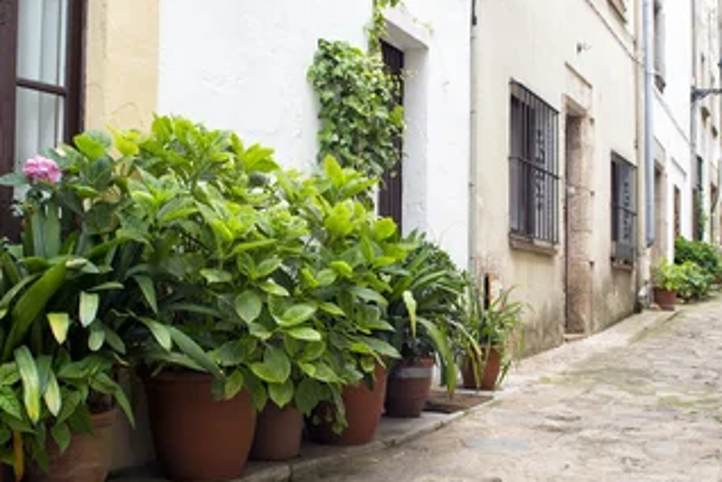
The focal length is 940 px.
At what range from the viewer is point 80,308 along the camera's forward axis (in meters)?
2.86

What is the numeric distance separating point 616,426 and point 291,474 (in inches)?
76.9

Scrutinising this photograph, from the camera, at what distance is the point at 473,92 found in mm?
6717

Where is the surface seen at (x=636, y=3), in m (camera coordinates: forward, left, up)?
(11.66, -3.47, 2.99)

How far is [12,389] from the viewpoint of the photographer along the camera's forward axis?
2.70m

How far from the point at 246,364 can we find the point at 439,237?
3128 mm

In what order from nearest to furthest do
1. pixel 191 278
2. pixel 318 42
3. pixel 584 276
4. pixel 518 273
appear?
pixel 191 278 < pixel 318 42 < pixel 518 273 < pixel 584 276

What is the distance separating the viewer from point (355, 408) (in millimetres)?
4231

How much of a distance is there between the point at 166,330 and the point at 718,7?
21128 millimetres

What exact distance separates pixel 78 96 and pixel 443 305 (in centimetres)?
196

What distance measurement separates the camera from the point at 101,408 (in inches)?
124

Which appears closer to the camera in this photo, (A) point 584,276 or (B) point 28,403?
(B) point 28,403

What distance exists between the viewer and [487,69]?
693 centimetres

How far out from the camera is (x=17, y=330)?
284 centimetres

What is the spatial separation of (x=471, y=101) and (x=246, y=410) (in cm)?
379

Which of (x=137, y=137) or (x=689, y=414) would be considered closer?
(x=137, y=137)

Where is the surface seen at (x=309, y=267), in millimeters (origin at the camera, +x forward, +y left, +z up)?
(3448, 180, -96)

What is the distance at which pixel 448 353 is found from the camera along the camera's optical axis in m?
4.37

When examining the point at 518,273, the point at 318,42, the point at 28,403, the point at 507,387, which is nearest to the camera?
the point at 28,403

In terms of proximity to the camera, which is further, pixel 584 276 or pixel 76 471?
pixel 584 276

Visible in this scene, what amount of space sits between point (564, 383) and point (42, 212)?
4164 millimetres

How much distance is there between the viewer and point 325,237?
3772 millimetres

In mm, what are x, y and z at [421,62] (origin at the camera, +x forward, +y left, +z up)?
(6122, -396, 1148)
